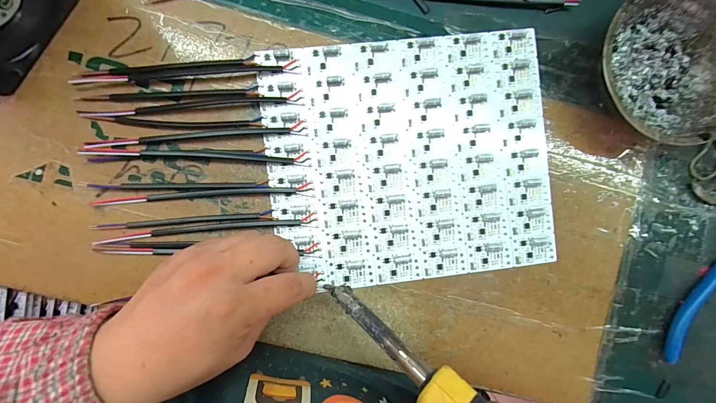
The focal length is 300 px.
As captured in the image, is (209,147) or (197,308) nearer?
(197,308)

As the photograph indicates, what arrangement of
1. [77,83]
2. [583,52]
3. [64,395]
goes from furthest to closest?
1. [583,52]
2. [77,83]
3. [64,395]

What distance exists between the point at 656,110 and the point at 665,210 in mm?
92

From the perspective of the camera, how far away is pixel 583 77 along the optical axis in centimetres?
27.2

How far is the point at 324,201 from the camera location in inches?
10.07

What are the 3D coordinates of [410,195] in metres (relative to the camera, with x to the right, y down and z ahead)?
(0.045, -0.005, 0.260)

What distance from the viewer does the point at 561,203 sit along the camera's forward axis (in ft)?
0.884

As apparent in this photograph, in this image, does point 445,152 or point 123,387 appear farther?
point 445,152

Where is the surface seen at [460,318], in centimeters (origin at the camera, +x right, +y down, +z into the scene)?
(8.9, 10.2, 26.4)

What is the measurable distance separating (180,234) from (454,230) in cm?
22.9

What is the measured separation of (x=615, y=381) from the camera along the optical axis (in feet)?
0.892

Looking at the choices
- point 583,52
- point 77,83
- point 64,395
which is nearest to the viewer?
point 64,395

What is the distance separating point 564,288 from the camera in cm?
26.8

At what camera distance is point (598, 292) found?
0.270 metres

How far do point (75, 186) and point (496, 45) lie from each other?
1.204 feet

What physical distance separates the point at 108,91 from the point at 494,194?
32.8 centimetres

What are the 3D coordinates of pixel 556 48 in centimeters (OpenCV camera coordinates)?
(17.7, -13.6, 27.0)

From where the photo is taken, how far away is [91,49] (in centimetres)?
24.3

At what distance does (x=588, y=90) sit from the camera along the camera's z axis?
0.891 ft

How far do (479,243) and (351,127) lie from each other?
0.150 metres

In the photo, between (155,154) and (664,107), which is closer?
(155,154)

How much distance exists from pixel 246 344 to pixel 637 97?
1.213 feet

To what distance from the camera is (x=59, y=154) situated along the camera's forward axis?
9.52 inches
